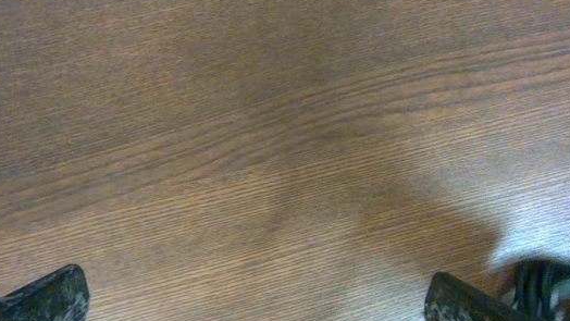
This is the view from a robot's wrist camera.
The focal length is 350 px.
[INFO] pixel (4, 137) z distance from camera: 21 centimetres
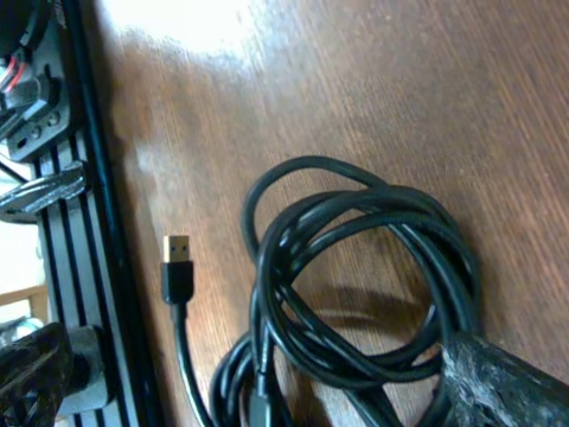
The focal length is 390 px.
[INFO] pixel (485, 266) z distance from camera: 16 centimetres
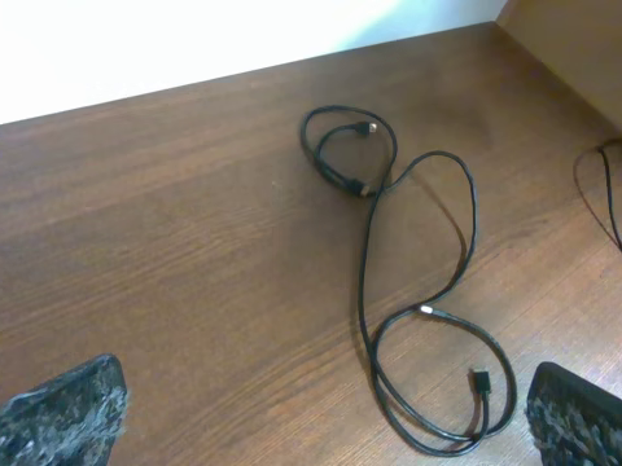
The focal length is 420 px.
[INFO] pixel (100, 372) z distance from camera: 9 centimetres
